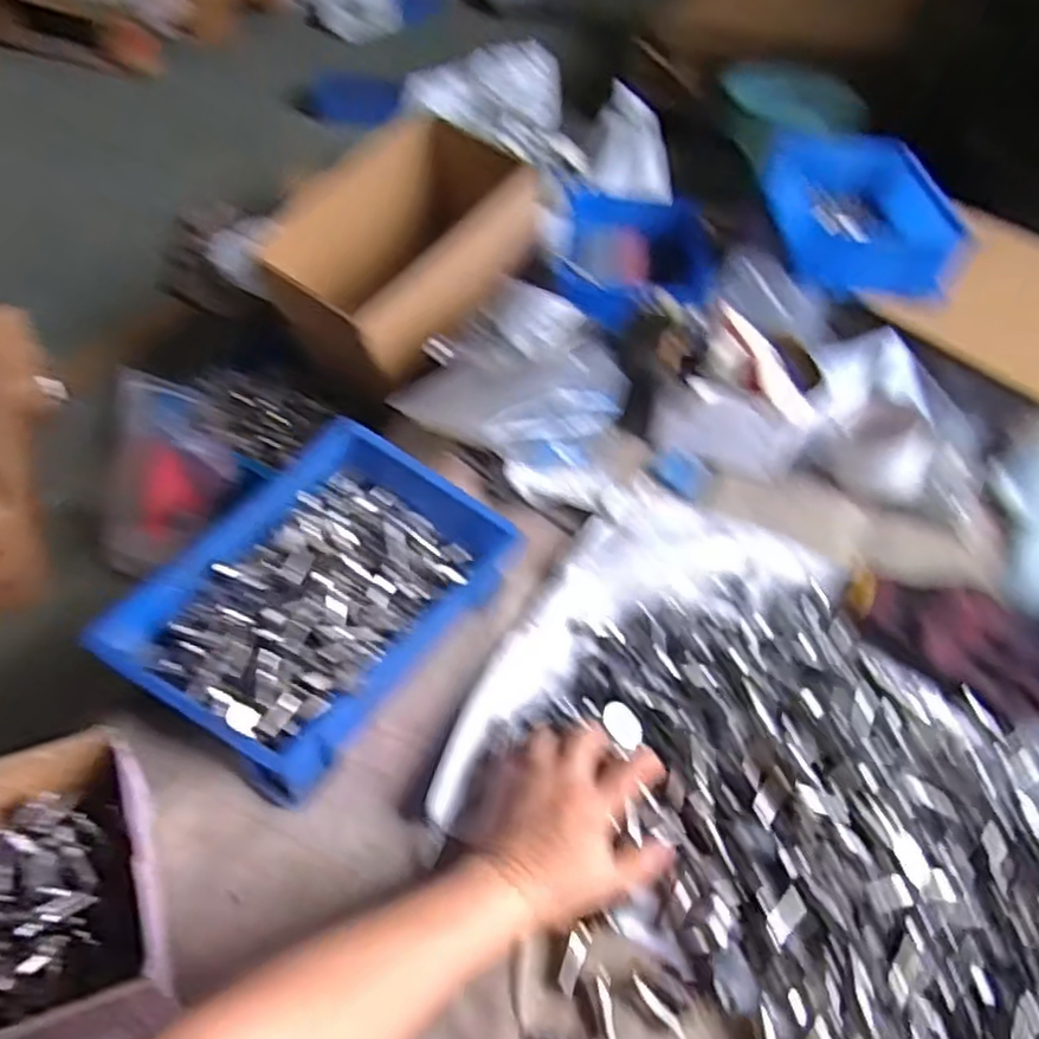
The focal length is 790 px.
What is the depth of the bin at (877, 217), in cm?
93.1
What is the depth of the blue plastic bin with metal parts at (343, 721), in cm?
57.6
